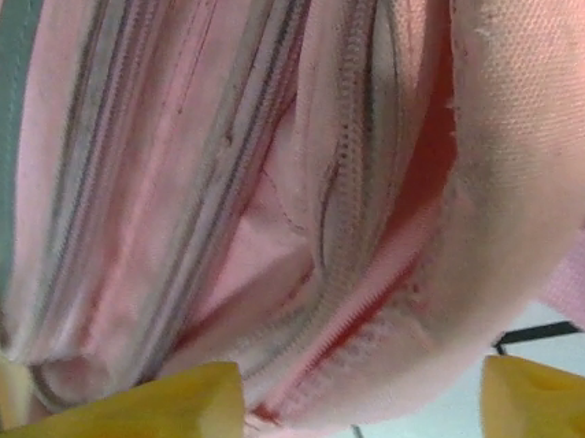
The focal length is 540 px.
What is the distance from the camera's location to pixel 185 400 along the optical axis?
3.12 inches

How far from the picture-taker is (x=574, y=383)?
7.5cm

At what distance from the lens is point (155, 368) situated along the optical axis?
22.6 centimetres

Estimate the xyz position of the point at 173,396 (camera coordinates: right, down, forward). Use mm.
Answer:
(-17, 25, 81)

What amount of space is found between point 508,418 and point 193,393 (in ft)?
0.151

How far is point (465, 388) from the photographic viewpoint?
0.185m

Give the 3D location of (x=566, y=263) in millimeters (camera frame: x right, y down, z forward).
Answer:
(76, 12, 143)

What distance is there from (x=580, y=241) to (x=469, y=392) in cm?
7.2

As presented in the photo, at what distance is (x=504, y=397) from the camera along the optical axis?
7.9cm

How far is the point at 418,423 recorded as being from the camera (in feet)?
0.688

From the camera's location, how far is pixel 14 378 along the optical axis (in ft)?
2.346

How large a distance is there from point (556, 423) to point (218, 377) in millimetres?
49

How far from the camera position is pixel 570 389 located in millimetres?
74

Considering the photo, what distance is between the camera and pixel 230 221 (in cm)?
19.6

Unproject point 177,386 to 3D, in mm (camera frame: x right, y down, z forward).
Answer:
(-17, 25, 85)
